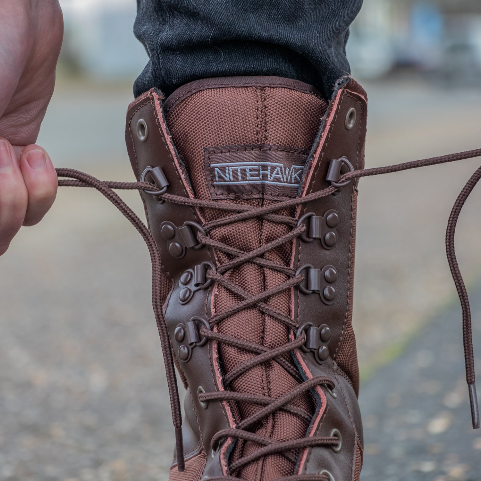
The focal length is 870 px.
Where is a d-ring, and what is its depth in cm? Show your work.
Pixel: (350, 170)
Endpoints: (339, 187), (348, 160)
Apparent size = √((348 − 339)² + (187 − 160)²) = 28 px
Actual size ≈ 1.4 cm
Depth = focal length × actual size / apparent size = 870 × 1.4 / 28 = 43.5 cm
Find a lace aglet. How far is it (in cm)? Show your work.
Pixel: (180, 450)
Endpoints: (178, 427), (181, 472)
Apparent size = √((181 − 178)² + (472 − 427)²) = 45 px
Actual size ≈ 2.1 cm
Depth = focal length × actual size / apparent size = 870 × 2.1 / 45 = 40.6 cm
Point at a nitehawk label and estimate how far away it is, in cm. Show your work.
Pixel: (254, 171)
Endpoints: (206, 172), (303, 171)
Apparent size = √((303 − 206)² + (172 − 171)²) = 97 px
Actual size ≈ 4.8 cm
Depth = focal length × actual size / apparent size = 870 × 4.8 / 97 = 43.1 cm
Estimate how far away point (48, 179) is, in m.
0.425
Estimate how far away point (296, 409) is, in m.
0.405
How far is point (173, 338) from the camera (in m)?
0.436
